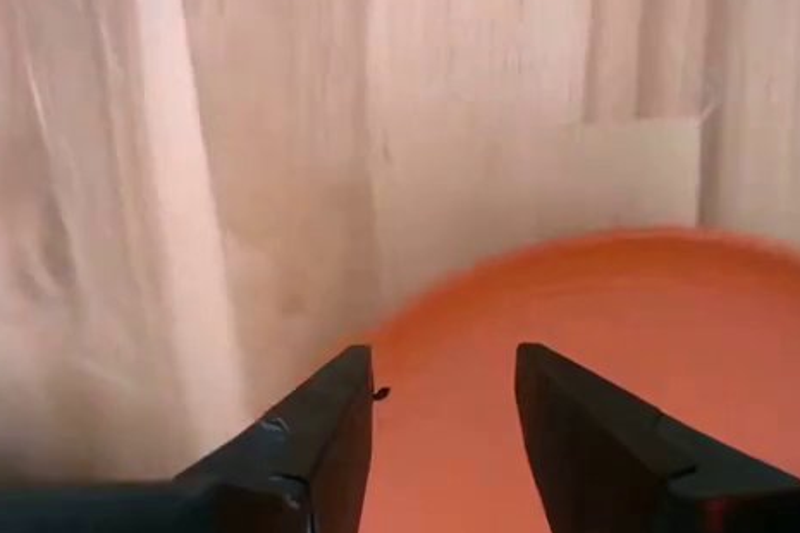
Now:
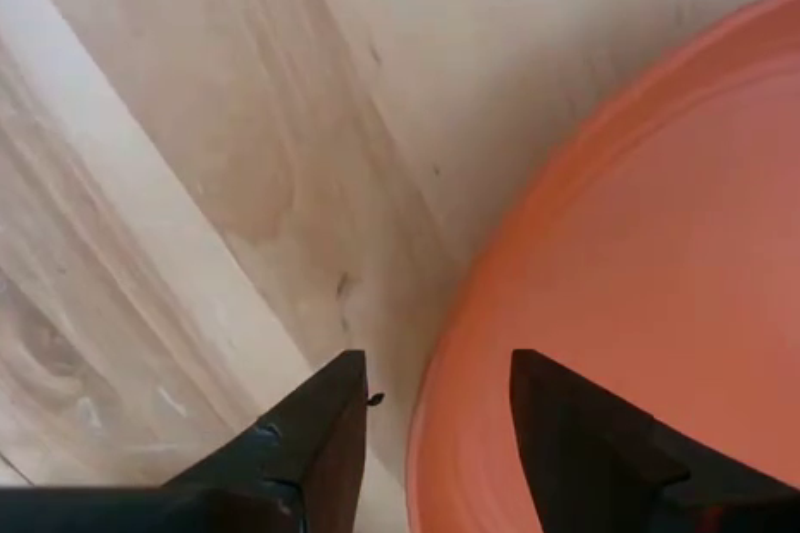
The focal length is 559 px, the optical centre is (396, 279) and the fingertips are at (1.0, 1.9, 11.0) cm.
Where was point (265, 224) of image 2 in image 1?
[255, 235]
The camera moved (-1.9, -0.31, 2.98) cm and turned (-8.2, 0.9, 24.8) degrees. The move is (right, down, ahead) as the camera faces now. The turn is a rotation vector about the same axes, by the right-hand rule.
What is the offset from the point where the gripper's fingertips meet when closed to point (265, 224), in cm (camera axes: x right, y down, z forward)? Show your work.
In image 1: (255, 235)
Lens distortion: small
Corrected for the turn = (255, 235) rotated by (8.2, -0.9, -24.8) degrees = (221, 222)
Parallax in x = 221 - 265 = -44 px
Pixels from centre = 221 - 396 = -175 px
Depth = (focal length * move right - pixels from centre * move ahead) / parallax = (559 * (-1.9) - (-175) * 2.98) / (-44) = (-1062.1 - (-521.5)) / (-44) = -540.6 / (-44) = 12.3 cm
Right of the camera = (x - centre x) * depth / focal length = (265 - 396) * 12.3 / 559 = -2.9 cm
Down from the camera = (y - centre y) * depth / focal length = (224 - 279) * 12.3 / 559 = -1.2 cm
Offset = (right, down, depth) - fingertips = (-2.9, -1.2, 12.3) - (1.0, 1.9, 11.0) = (-3.9, -3.1, 1.3) cm
Between the fingers? no
